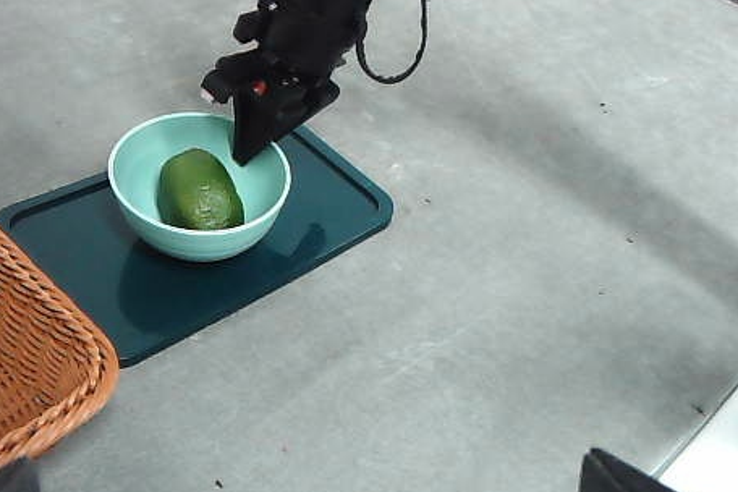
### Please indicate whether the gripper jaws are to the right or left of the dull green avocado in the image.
right

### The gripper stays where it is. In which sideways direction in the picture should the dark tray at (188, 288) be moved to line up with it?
right

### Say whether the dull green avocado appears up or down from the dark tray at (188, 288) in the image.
up

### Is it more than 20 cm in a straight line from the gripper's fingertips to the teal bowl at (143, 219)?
yes

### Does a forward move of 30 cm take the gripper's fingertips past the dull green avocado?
no

